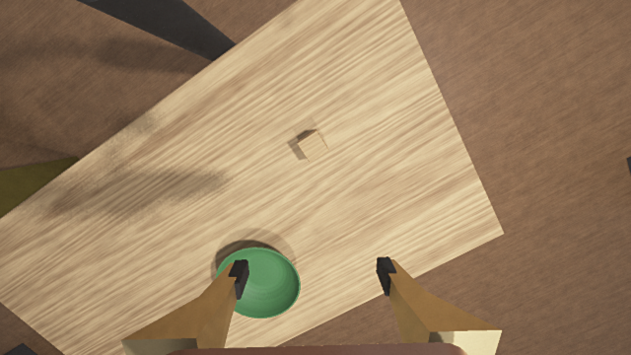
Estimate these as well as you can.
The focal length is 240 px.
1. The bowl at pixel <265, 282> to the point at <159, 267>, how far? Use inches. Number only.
8.0
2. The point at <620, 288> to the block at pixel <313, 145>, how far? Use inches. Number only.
96.1
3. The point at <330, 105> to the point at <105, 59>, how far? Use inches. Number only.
54.6
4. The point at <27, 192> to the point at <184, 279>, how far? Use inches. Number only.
44.3
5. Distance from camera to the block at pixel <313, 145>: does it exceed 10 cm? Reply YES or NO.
YES
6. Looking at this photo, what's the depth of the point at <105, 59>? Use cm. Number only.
116.3
